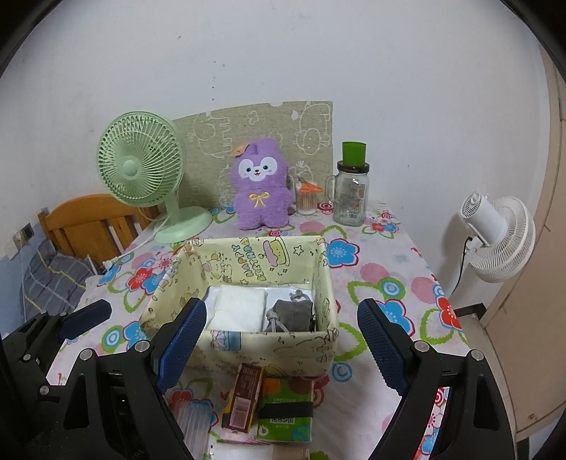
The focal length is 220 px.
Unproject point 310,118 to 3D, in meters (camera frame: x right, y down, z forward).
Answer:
(0.074, -0.309, 0.480)

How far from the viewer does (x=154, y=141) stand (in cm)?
32.5

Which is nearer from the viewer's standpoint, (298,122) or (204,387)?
(204,387)

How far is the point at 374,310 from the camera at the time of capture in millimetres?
98

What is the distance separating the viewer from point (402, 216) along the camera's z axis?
1.984ft

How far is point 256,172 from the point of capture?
472mm

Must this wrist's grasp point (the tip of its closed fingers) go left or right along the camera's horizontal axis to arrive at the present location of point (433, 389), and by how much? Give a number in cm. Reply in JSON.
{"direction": "right", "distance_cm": 4.8}

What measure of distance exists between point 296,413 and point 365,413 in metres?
0.08

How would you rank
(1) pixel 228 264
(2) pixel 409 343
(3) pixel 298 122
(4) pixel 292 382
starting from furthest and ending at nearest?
(3) pixel 298 122
(1) pixel 228 264
(4) pixel 292 382
(2) pixel 409 343

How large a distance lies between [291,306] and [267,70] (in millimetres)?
525

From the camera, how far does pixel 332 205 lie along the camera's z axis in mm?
583

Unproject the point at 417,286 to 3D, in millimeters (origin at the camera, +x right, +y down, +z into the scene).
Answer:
(230, 74, 311)

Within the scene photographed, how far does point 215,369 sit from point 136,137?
0.41 metres

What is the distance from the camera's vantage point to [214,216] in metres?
0.58

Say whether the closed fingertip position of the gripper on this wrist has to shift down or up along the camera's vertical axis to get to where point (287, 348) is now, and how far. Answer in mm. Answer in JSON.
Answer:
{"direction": "down", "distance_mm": 53}

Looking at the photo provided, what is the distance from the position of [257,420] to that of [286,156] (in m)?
0.55

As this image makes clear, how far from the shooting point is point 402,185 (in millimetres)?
552

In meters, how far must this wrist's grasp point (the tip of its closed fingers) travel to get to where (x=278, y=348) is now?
0.07

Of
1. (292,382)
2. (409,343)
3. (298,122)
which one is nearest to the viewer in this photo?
(409,343)

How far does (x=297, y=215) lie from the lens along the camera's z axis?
542 mm

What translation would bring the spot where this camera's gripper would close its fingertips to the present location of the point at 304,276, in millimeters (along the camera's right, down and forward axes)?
(32, 13, 183)

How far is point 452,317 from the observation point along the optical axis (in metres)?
0.25

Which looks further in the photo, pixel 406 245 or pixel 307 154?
pixel 307 154

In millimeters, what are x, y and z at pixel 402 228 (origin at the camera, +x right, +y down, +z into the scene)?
(288, -32, 460)

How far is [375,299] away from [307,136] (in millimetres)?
417

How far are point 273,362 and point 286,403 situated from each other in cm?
4.6
